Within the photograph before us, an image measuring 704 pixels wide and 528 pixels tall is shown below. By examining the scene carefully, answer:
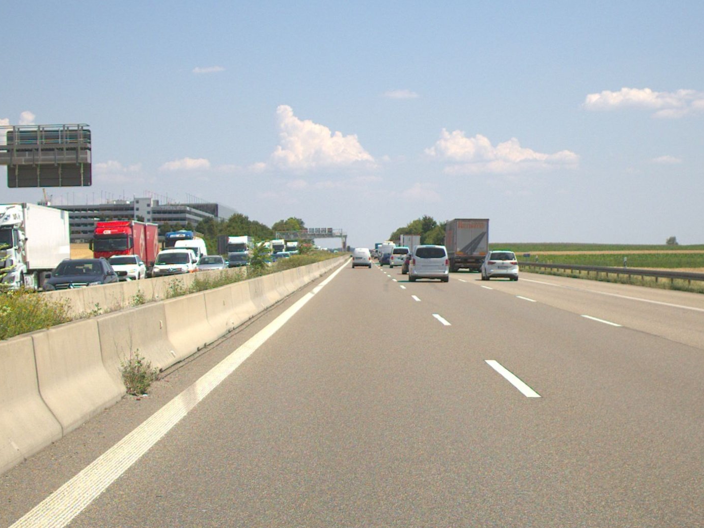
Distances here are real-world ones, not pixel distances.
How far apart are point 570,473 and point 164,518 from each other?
328cm

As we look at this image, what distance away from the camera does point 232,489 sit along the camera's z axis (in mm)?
11167

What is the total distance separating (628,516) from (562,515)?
1.29ft

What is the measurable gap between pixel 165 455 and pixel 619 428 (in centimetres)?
430

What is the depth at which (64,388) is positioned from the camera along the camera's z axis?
14402 mm

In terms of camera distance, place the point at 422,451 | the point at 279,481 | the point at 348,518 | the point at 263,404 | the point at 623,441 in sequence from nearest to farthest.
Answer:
the point at 348,518 → the point at 279,481 → the point at 422,451 → the point at 623,441 → the point at 263,404

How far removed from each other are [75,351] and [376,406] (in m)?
3.23

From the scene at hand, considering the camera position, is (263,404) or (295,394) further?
(295,394)

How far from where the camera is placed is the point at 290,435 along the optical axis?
14249 mm

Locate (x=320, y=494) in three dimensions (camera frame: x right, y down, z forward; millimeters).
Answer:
(-194, 1422, 10784)

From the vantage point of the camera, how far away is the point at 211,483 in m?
11.4

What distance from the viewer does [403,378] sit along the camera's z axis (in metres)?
20.4

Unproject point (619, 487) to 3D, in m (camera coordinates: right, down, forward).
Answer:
(1.74, 1.45, 11.26)

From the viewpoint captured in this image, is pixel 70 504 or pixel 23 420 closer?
pixel 70 504

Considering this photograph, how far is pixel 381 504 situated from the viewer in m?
10.4

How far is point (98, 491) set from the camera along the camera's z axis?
429 inches

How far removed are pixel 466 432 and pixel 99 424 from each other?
3214mm

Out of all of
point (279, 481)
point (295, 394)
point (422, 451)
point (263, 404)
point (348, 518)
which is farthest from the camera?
point (295, 394)

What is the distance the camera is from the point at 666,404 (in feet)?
57.6

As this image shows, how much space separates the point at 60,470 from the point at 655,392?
8.84 meters

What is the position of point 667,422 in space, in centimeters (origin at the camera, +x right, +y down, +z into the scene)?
(283, 142, 1553)

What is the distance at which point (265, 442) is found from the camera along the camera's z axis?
45.1 ft

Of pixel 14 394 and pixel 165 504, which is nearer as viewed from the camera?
pixel 165 504
